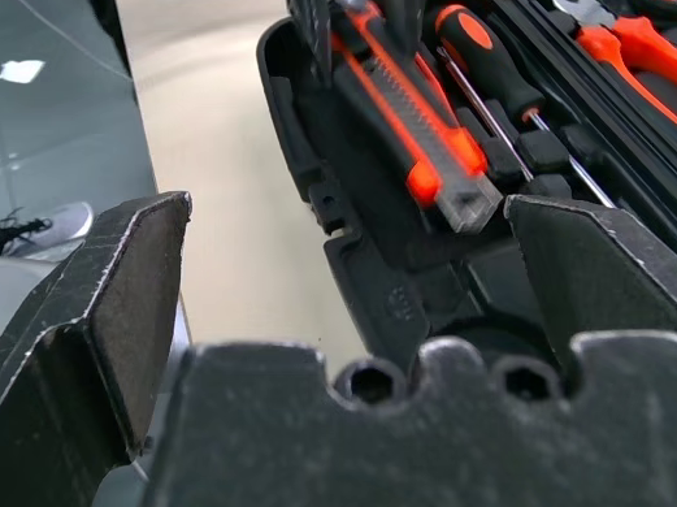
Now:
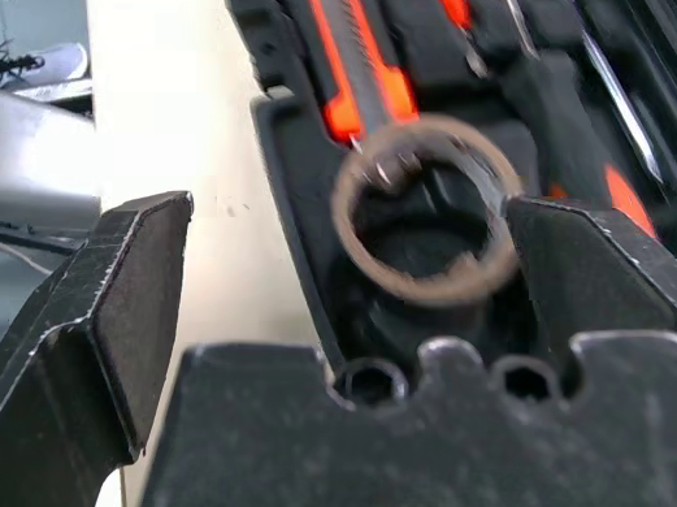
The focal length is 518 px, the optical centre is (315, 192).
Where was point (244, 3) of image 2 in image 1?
[302, 164]
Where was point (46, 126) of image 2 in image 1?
hidden
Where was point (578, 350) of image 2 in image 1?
on the gripper
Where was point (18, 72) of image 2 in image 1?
[28, 235]
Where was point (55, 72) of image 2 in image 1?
[62, 232]
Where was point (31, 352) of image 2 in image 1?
on the gripper
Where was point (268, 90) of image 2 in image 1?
[331, 233]
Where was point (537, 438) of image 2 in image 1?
on the gripper
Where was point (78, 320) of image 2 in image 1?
on the gripper
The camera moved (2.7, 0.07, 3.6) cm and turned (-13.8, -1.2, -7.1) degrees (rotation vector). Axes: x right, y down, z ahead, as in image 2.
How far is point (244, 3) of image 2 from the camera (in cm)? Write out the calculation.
In image 1: (302, 164)
Lens distortion: small
Without the rotation = (302, 164) rotated by (13.8, 1.2, 7.1) degrees = (324, 34)
Disparity in x = 324 − 244 = 80 px
Pixels from centre = 324 − 315 = 9 px
Depth = (focal length × move right − pixels from centre × move ahead) / disparity = (518 × 2.7 − 9 × 3.6) / 80 = (1398.6 − 32.4) / 80 = 1366.2 / 80 = 17.1 cm
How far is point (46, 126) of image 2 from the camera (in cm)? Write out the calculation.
In image 1: hidden, so can't triangulate
Depth by eye ≈ 36.2 cm
